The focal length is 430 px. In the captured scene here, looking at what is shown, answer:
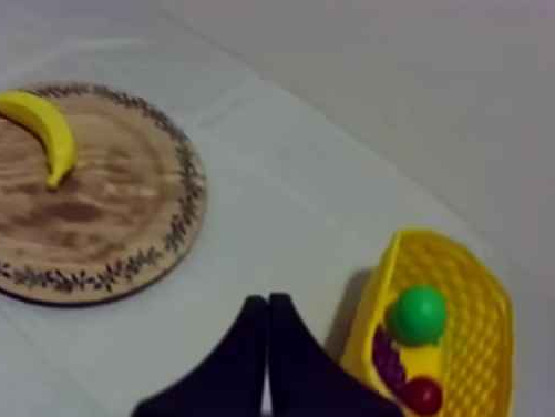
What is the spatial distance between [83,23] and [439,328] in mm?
660

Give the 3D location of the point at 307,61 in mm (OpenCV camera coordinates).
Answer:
(46, -230, 649)

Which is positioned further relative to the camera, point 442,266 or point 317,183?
point 317,183

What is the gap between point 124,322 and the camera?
35.4 centimetres

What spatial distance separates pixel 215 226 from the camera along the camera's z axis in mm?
458

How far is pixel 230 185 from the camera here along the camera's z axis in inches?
19.82

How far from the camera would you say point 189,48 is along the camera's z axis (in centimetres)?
64.8

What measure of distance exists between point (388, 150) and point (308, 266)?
0.902 feet

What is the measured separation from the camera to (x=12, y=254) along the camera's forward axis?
0.339m

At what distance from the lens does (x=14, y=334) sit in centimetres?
30.2

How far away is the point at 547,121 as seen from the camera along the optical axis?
1.736 ft

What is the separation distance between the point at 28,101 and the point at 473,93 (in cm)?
58.5

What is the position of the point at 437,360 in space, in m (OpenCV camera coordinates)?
(0.185, 0.178, 0.455)

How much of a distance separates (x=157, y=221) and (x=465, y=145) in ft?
1.487

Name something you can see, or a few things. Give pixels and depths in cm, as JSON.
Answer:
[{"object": "green fruit", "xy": [418, 313], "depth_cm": 42.9}, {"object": "board", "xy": [67, 233], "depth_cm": 37.9}, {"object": "banana", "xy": [39, 126], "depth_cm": 41.8}, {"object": "small red fruit", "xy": [422, 394], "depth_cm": 38.5}, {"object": "basket", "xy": [470, 334], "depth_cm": 44.9}]

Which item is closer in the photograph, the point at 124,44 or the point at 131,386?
the point at 131,386

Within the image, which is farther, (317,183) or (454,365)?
(317,183)

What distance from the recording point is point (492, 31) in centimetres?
51.3
